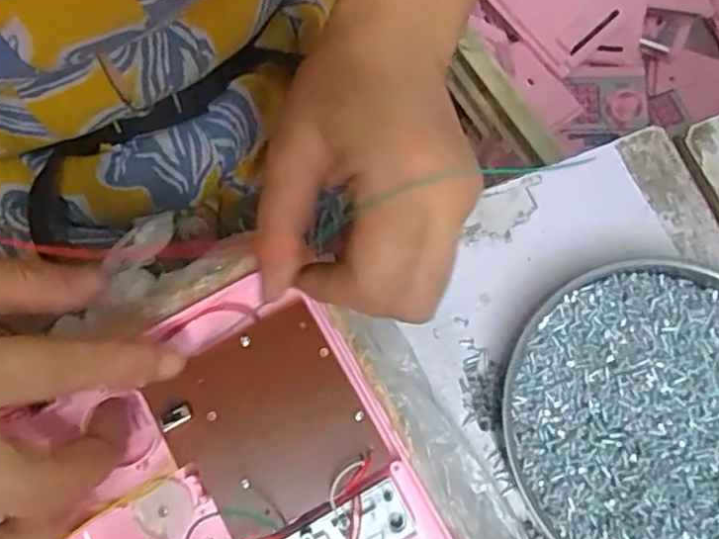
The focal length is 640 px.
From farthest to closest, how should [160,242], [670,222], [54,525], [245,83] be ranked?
[245,83] → [670,222] → [160,242] → [54,525]

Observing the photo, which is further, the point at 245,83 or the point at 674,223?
the point at 245,83

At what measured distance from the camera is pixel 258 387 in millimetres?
253

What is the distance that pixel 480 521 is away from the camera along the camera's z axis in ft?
0.818

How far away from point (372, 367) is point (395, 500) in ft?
0.166

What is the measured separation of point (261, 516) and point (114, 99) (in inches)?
7.71

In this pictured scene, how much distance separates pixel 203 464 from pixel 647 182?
0.245m

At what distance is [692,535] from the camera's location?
0.271 meters

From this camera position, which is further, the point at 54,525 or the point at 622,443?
the point at 622,443

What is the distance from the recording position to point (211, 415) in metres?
0.249

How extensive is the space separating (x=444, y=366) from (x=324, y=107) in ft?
0.440

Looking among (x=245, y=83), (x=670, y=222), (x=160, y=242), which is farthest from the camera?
(x=245, y=83)

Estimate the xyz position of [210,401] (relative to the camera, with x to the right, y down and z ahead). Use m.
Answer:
(-0.059, 0.052, 0.250)

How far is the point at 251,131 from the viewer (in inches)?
14.54

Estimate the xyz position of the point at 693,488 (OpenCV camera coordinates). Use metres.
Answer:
(0.139, 0.092, 0.279)

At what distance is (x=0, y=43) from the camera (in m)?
0.203

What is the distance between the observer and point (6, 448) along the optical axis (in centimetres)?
19.4

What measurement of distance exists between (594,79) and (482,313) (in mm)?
732

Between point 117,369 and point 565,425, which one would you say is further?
point 565,425

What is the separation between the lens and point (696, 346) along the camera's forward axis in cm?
28.6

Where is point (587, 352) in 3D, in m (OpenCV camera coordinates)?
(0.100, 0.036, 0.288)

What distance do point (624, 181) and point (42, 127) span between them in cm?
28.2

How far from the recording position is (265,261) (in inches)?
9.30
